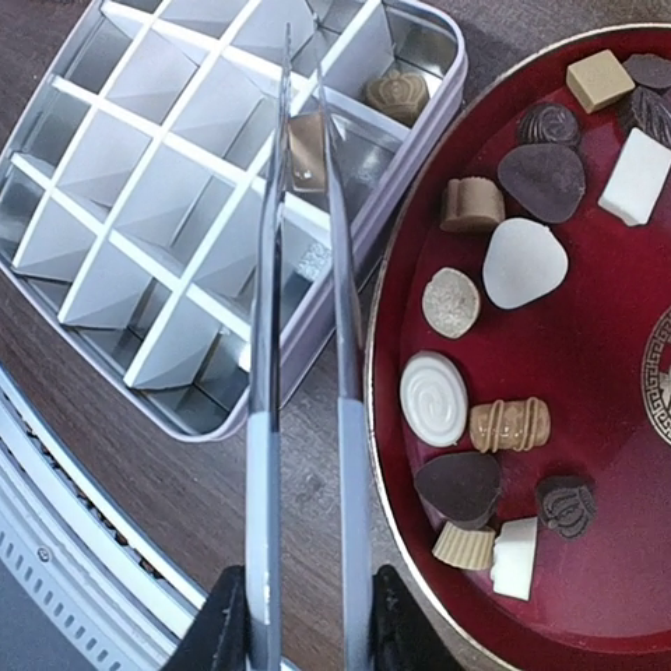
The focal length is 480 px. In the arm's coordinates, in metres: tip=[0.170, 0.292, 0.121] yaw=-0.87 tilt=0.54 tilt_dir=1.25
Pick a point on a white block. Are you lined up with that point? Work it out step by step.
White block: pixel (639, 175)
Where the gripper would land: (310, 585)
Error right in the image ≈ 0.111 m
Error up in the image ≈ 0.116 m
Image right, in the arm's axes = (cos(yaw), sin(yaw)) = (cos(-0.87), sin(-0.87)) = (0.645, -0.764)
Image up, in the arm's axes = (-sin(yaw), cos(yaw)) = (0.764, 0.645)
Move = error right * image right + error up * image up = 0.111 * (0.645, -0.764) + 0.116 * (0.764, 0.645) = (0.160, -0.010) m
Target = tip + move = (0.170, 0.292) + (0.160, -0.010) = (0.330, 0.282) m
Distance to move = sqrt(0.160^2 + (-0.010)^2) = 0.160 m
Lined up (within 0.02 m)? 0.160 >= 0.02, so no
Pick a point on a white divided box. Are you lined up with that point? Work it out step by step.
White divided box: pixel (118, 213)
Where the gripper would land: (310, 585)
Error right in the image ≈ -0.096 m
Error up in the image ≈ 0.107 m
Image right, in the arm's axes = (cos(yaw), sin(yaw)) = (cos(-0.87), sin(-0.87)) = (0.645, -0.764)
Image up, in the arm's axes = (-sin(yaw), cos(yaw)) = (0.764, 0.645)
Move = error right * image right + error up * image up = -0.096 * (0.645, -0.764) + 0.107 * (0.764, 0.645) = (0.020, 0.142) m
Target = tip + move = (0.170, 0.292) + (0.020, 0.142) = (0.190, 0.434) m
Distance to move = sqrt(0.020^2 + 0.142^2) = 0.143 m
Lined up (within 0.02 m)? 0.143 >= 0.02, so no
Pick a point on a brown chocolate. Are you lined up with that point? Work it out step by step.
Brown chocolate: pixel (565, 499)
Where the gripper would land: (310, 585)
Error right in the image ≈ 0.075 m
Error up in the image ≈ -0.011 m, ignoring height (the point only appears above the landing spot because of the viewpoint)
Image right, in the arm's axes = (cos(yaw), sin(yaw)) = (cos(-0.87), sin(-0.87)) = (0.645, -0.764)
Image up, in the arm's axes = (-sin(yaw), cos(yaw)) = (0.764, 0.645)
Move = error right * image right + error up * image up = 0.075 * (0.645, -0.764) + (-0.011) * (0.764, 0.645) = (0.040, -0.064) m
Target = tip + move = (0.170, 0.292) + (0.040, -0.064) = (0.210, 0.228) m
Distance to move = sqrt(0.040^2 + (-0.064)^2) = 0.075 m
Lined up (within 0.02 m)? 0.075 >= 0.02, so no
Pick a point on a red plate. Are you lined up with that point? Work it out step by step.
Red plate: pixel (646, 593)
Where the gripper would land: (310, 585)
Error right in the image ≈ 0.128 m
Error up in the image ≈ -0.067 m
Image right, in the arm's axes = (cos(yaw), sin(yaw)) = (cos(-0.87), sin(-0.87)) = (0.645, -0.764)
Image up, in the arm's axes = (-sin(yaw), cos(yaw)) = (0.764, 0.645)
Move = error right * image right + error up * image up = 0.128 * (0.645, -0.764) + (-0.067) * (0.764, 0.645) = (0.031, -0.141) m
Target = tip + move = (0.170, 0.292) + (0.031, -0.141) = (0.201, 0.151) m
Distance to move = sqrt(0.031^2 + (-0.141)^2) = 0.144 m
Lined up (within 0.02 m)? 0.144 >= 0.02, so no
